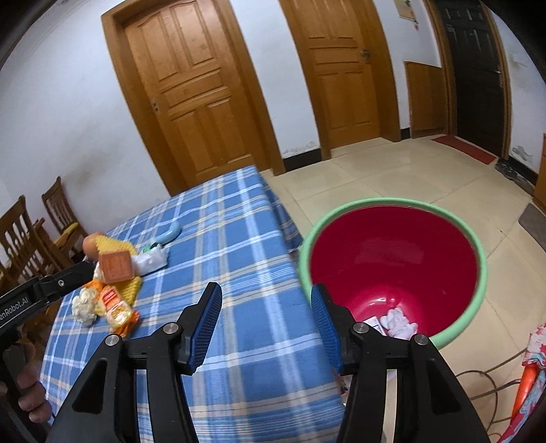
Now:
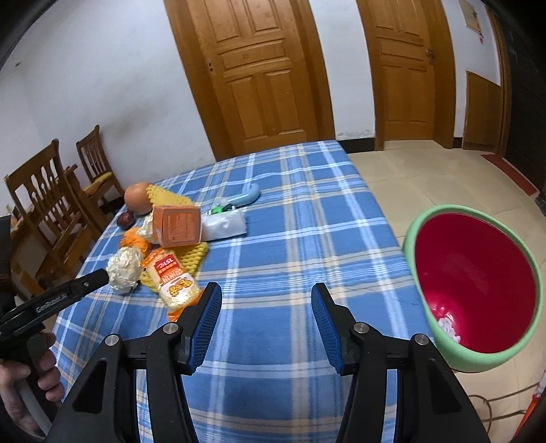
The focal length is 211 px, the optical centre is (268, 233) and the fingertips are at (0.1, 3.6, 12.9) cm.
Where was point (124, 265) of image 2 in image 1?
[83, 302]
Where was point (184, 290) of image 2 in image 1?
[121, 313]
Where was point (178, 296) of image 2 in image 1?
[117, 318]
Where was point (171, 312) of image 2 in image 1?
[114, 331]
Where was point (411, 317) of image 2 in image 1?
[291, 316]
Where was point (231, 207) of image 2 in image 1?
[156, 245]
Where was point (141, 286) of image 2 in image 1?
[99, 318]
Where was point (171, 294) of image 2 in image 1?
[113, 317]
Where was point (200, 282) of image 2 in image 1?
[136, 307]
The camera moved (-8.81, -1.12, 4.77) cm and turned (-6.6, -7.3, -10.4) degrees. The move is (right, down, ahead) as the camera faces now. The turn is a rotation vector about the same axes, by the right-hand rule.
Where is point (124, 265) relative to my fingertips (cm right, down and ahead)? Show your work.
In image 1: (83, 302)
Lens distortion: too large to triangulate
Depth by eye ≈ 21.1 cm
Right of the camera ≈ -17.6 cm
Down from the camera ≈ 3.9 cm
Offset = (right, down, depth) − fingertips = (-17.6, 3.9, 21.1) − (0.1, 3.6, 12.9) = (-17.7, 0.3, 8.2) cm
Between the fingers? no
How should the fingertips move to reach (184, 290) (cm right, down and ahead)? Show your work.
In image 1: (121, 313)
Lens distortion: too large to triangulate
Depth by eye ≈ 18.2 cm
Right of the camera ≈ -7.9 cm
Down from the camera ≈ 5.4 cm
Offset = (right, down, depth) − fingertips = (-7.9, 5.4, 18.2) − (0.1, 3.6, 12.9) = (-8.0, 1.8, 5.3) cm
Between the fingers? no
